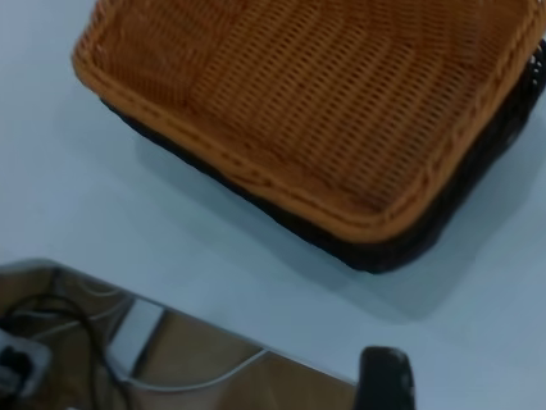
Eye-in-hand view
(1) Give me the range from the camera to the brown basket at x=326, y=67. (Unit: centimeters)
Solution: 58.5 centimeters.
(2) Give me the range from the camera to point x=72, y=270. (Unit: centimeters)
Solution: 64.2 centimeters.
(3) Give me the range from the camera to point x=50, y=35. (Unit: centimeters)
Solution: 74.7 centimeters.
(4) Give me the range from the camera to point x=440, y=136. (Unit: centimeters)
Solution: 52.8 centimeters.
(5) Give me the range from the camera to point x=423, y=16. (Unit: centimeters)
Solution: 53.9 centimeters.
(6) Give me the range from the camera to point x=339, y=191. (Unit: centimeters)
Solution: 53.8 centimeters.
